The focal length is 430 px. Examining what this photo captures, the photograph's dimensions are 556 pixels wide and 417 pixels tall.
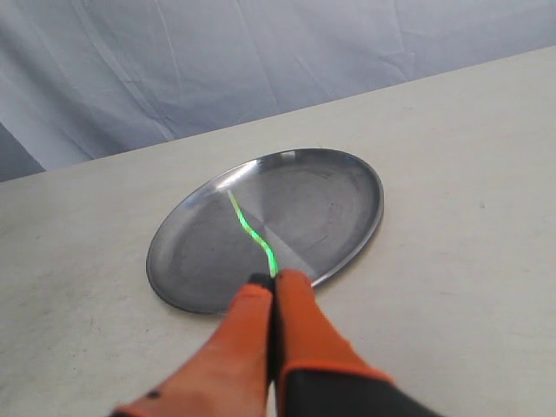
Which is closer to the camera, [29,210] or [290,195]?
[290,195]

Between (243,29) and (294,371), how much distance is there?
76.8 centimetres

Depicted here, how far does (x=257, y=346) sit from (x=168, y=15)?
79.2 cm

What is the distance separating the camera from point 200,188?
540 mm

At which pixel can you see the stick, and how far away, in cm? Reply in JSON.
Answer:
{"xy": [252, 230], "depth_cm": 45.5}

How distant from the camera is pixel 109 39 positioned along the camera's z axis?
2.656 ft

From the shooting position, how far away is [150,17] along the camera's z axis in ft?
2.54

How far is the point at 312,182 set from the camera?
0.49 metres

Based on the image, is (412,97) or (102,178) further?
(102,178)

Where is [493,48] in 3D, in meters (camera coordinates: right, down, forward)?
(0.349, -0.230, 0.699)

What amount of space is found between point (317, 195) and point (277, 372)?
0.37 meters

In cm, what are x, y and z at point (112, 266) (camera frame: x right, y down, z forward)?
(-19.1, 8.8, 50.1)

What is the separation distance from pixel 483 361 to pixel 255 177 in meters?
0.34

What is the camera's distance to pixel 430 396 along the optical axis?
0.859ft

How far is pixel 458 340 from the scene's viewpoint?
284 mm

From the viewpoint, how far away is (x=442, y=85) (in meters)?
0.58

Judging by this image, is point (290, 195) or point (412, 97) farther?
point (412, 97)

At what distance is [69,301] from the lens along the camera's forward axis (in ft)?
1.55
